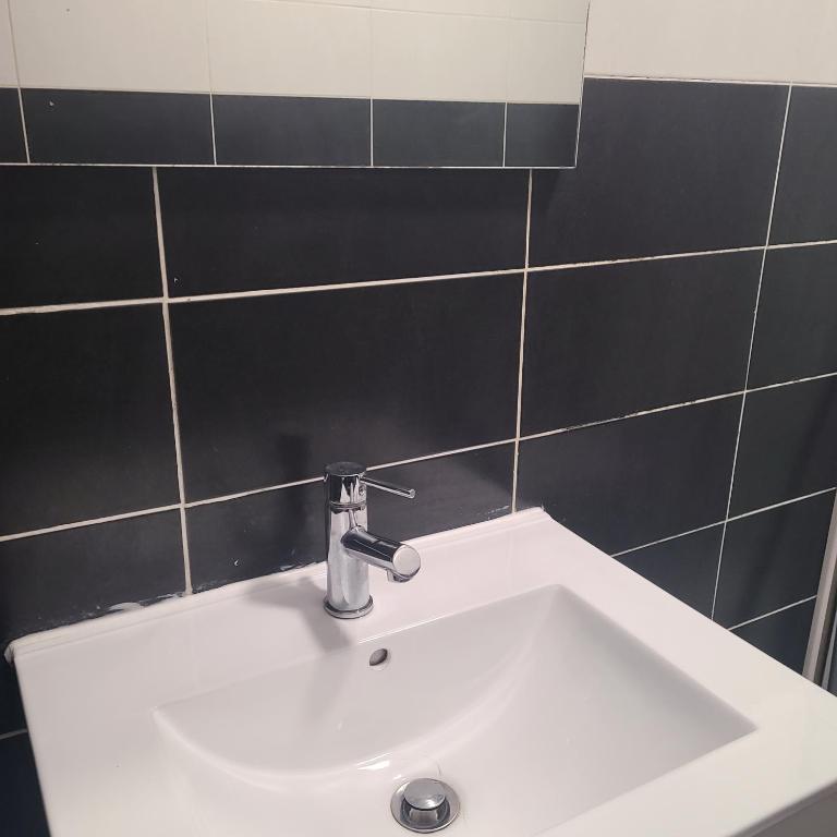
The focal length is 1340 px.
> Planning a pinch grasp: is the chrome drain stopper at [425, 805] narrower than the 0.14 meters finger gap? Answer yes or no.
yes
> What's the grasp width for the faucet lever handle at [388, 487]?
0.01 meters
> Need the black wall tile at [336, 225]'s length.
0.35 meters
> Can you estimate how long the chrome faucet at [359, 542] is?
0.15 meters
